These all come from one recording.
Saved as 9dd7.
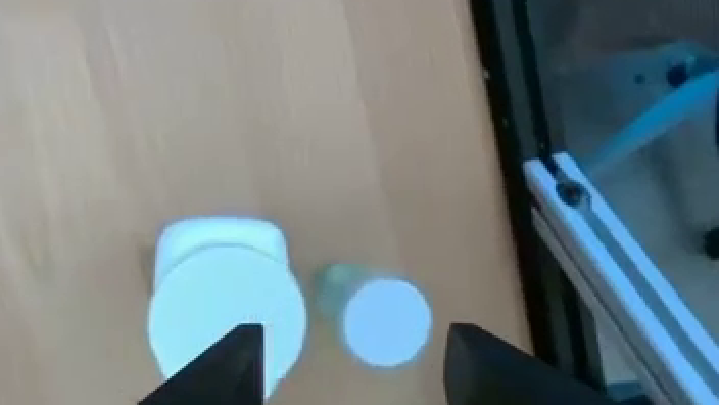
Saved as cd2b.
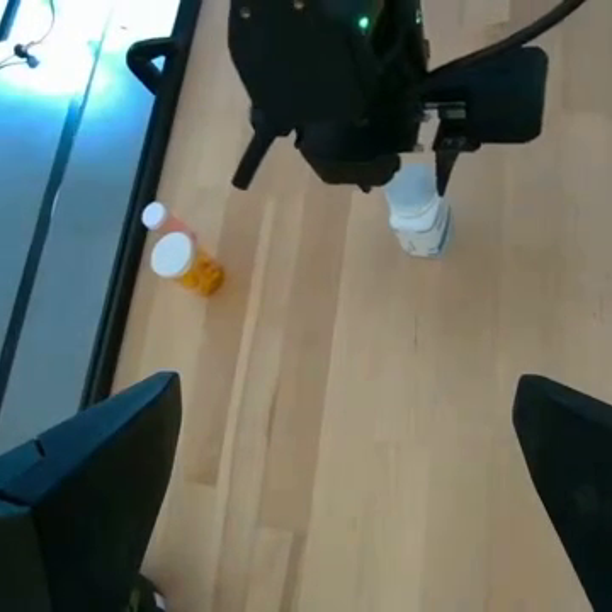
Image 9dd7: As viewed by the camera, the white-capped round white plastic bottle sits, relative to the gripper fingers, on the left.
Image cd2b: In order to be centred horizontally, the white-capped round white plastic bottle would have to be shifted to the left.
